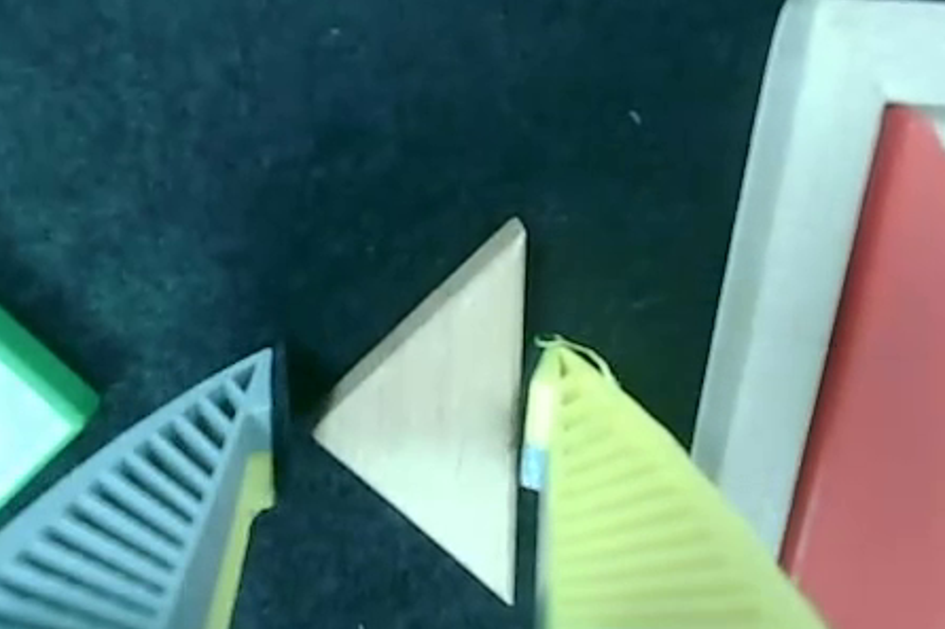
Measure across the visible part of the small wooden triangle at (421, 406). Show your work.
True span ≈ 2.3 cm
Edges: (328, 403), (520, 411)
Span in the image = sqrt((520 - 328)^2 + (411 - 403)^2) = 192 px
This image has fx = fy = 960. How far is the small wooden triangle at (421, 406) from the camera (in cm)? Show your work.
Depth = focal length * true span / span in the image = 960 * 2.3 / 192 = 11.5 cm
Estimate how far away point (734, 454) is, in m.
0.112
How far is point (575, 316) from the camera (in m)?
0.116
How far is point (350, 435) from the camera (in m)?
0.116
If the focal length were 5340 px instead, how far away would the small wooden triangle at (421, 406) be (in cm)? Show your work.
Depth = focal length * true span / span in the image = 5340 * 2.3 / 192 = 64.0 cm
